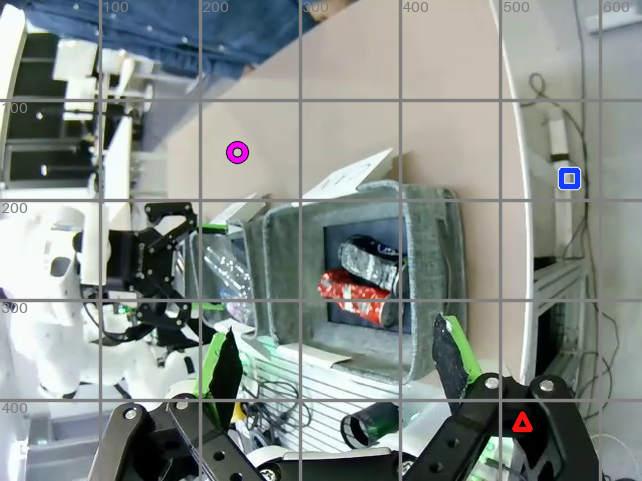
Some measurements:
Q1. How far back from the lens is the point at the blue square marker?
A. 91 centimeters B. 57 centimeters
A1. A

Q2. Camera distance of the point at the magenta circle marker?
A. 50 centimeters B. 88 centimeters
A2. B

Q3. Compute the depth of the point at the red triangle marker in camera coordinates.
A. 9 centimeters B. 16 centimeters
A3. A

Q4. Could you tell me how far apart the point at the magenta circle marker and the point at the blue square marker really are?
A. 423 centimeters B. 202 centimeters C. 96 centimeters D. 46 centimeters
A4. C

